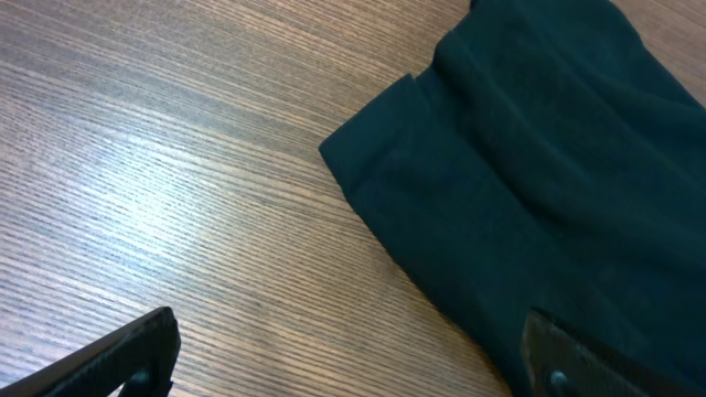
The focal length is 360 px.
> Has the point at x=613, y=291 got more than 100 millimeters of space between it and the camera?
yes
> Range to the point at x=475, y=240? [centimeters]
19.6 centimeters
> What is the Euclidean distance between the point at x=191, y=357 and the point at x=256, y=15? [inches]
6.9 inches
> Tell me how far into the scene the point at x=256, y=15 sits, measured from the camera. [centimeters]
19.3 centimeters
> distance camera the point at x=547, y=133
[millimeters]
218 millimeters
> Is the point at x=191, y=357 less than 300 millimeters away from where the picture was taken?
yes
